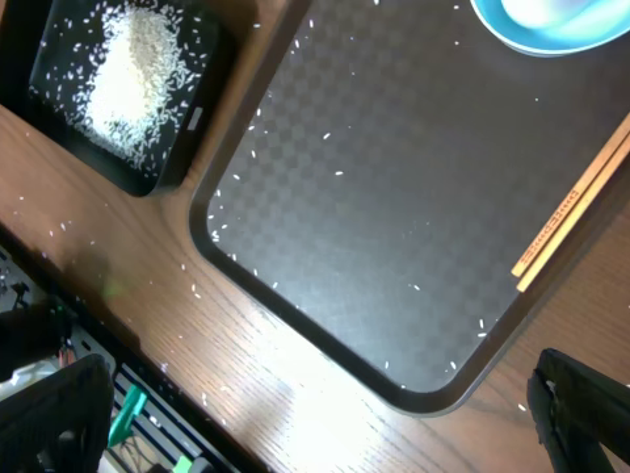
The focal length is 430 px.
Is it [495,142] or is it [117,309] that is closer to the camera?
[495,142]

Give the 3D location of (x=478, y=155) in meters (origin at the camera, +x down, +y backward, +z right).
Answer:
(-0.062, -0.326, 0.125)

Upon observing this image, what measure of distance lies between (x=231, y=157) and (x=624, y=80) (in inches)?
12.40

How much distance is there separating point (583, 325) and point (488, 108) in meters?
0.175

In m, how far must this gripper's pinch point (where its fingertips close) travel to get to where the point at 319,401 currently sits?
0.321

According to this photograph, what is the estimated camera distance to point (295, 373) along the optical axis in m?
0.400

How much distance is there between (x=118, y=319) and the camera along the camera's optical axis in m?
0.478

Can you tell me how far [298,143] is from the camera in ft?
1.245

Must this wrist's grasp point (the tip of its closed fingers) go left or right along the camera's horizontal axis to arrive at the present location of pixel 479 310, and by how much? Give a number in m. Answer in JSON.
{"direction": "right", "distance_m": 0.129}

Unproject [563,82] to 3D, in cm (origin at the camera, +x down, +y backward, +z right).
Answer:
(-11.0, -30.1, 17.7)

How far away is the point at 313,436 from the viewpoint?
39.9cm

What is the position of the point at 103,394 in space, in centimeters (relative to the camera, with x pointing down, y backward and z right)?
(3.4, -9.2, -4.6)

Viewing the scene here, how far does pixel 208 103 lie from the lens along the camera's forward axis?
0.396 metres

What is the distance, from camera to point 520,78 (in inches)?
12.26

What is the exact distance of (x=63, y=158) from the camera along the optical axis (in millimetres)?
491

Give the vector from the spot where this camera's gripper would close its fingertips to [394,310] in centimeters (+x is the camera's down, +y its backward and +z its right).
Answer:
(2.8, -26.4, 6.7)

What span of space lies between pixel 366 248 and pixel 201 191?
17.3cm

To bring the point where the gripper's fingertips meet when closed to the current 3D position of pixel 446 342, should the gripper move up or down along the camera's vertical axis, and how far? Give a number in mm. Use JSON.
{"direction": "down", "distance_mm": 51}

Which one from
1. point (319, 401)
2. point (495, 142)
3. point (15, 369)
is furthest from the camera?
point (15, 369)

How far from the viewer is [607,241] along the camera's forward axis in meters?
0.301

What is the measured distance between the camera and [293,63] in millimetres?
376

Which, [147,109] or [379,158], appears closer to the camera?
[379,158]

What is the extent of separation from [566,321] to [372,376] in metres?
0.158

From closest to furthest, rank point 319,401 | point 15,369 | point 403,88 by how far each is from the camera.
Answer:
point 403,88
point 319,401
point 15,369

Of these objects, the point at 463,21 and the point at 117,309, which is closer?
the point at 463,21

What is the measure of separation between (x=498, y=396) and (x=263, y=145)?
291mm

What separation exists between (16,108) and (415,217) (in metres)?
0.466
